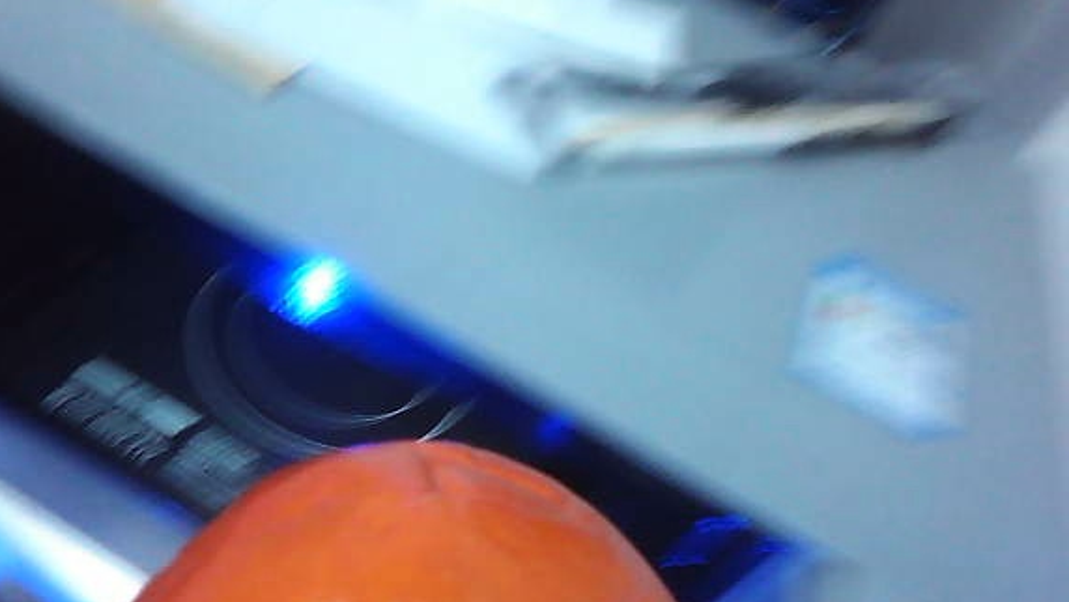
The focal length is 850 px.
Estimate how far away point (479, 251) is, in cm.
25.4
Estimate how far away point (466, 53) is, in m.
0.32
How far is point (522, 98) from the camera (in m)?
0.31
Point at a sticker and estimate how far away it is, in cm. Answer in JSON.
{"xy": [879, 344], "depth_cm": 27.8}
